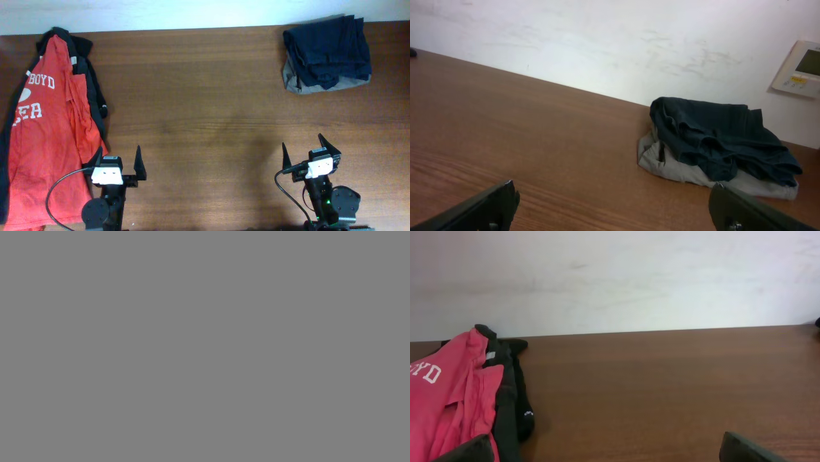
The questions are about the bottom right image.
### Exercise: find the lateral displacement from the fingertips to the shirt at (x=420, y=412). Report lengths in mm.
253 mm left to line up with the shirt at (x=420, y=412).

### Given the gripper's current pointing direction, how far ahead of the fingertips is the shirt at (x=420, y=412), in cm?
18.0 cm ahead.

